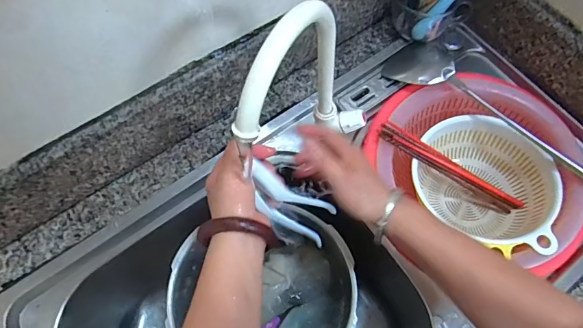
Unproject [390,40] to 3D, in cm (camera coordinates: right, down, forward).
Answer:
(16.7, -20.5, 67.8)

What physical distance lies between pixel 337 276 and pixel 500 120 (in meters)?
0.354

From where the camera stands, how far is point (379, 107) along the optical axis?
24.17 inches

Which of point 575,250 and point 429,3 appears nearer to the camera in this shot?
point 575,250

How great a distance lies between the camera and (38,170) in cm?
49.5

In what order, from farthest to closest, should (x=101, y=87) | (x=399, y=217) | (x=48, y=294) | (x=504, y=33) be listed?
(x=504, y=33) → (x=48, y=294) → (x=101, y=87) → (x=399, y=217)

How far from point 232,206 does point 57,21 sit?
0.234 meters

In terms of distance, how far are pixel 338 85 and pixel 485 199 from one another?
0.947 ft

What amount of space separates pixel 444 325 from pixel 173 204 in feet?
1.272

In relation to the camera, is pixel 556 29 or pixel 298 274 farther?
pixel 298 274

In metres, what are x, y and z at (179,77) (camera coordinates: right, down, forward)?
(-0.140, -0.109, 0.534)

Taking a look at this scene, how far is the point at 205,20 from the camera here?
498mm

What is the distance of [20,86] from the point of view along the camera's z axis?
1.402 feet

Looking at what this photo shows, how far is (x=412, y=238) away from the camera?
40.7 centimetres

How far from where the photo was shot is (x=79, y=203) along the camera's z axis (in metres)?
0.579

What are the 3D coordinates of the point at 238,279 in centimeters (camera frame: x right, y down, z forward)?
(-4.4, 10.0, 34.8)

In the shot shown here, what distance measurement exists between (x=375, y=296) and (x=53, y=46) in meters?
0.571

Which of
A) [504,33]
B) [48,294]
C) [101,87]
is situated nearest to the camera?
[101,87]

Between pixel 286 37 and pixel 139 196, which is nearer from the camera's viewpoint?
pixel 286 37

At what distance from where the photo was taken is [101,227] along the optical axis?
56.2 cm

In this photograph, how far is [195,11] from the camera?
18.88 inches

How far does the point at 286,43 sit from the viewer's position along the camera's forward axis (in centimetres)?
32.1

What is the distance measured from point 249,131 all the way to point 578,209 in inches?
19.11
